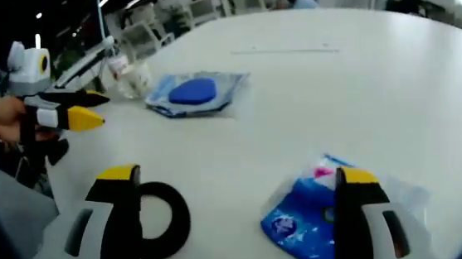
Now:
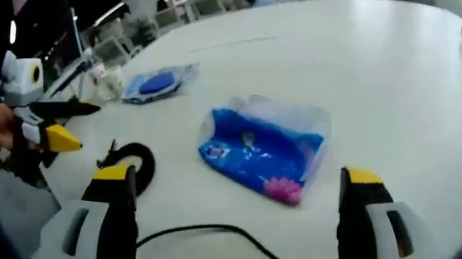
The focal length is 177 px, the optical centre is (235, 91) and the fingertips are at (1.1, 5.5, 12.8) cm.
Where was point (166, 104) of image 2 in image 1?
[205, 125]
